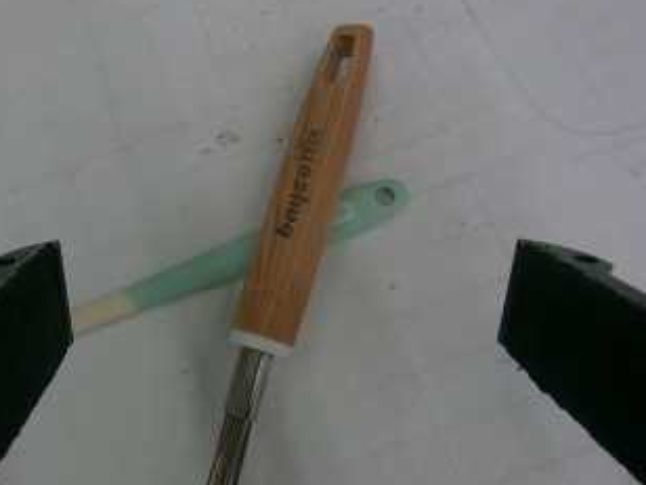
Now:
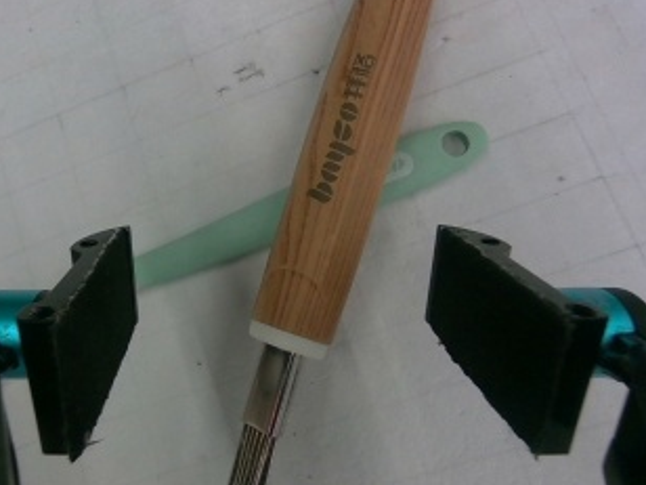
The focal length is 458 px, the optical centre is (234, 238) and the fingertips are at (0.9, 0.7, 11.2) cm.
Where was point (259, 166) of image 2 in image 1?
[235, 212]
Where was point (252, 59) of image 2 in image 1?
[230, 128]
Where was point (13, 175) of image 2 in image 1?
[29, 216]
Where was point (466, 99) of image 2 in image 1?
[392, 163]
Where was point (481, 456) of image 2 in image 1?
[411, 440]
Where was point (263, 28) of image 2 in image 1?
[238, 105]
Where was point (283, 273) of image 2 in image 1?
[256, 291]
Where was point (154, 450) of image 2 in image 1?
[146, 448]
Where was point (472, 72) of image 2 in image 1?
[396, 143]
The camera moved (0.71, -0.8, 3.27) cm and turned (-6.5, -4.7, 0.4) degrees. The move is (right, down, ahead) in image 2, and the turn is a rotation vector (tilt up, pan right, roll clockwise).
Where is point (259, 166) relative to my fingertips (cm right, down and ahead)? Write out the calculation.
Same point in image 1: (235, 212)
Lens distortion: small
With the camera's turn undone = (235, 212) rotated by (6.5, 4.7, -0.4) degrees = (273, 159)
Disparity in x = 273 - 259 = 14 px
Pixels from centre = 273 - 234 = 39 px
Depth = (focal length * move right - pixels from centre * move ahead) / disparity = (458 * 0.71 - 39 * 3.27) / 14 = (325.18 - 127.53) / 14 = 197.65 / 14 = 14.1 cm
Right of the camera = (x - centre x) * depth / focal length = (259 - 234) * 14.1 / 458 = 0.8 cm
Down from the camera = (y - centre y) * depth / focal length = (166 - 238) * 14.1 / 458 = -2.2 cm
From the fingertips = (right, down, depth) - fingertips = (0.8, -2.2, 14.1) - (0.9, 0.7, 11.2) = (-0.1, -2.9, 2.9) cm
Is that point where the fingertips would close? no
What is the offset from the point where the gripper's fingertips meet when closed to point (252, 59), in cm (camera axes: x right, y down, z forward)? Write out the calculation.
Same point in image 1: (230, 128)
Lens distortion: small
With the camera's turn undone = (230, 128) rotated by (6.5, 4.7, -0.4) degrees = (267, 71)
Disparity in x = 267 - 252 = 15 px
Pixels from centre = 267 - 234 = 33 px
Depth = (focal length * move right - pixels from centre * move ahead) / disparity = (458 * 0.71 - 33 * 3.27) / 15 = (325.18 - 107.91) / 15 = 217.27 / 15 = 14.5 cm
Right of the camera = (x - centre x) * depth / focal length = (252 - 234) * 14.5 / 458 = 0.6 cm
Down from the camera = (y - centre y) * depth / focal length = (59 - 238) * 14.5 / 458 = -5.7 cm
From the fingertips = (right, down, depth) - fingertips = (0.6, -5.7, 14.5) - (0.9, 0.7, 11.2) = (-0.3, -6.4, 3.3) cm
Is that point where the fingertips would close? no
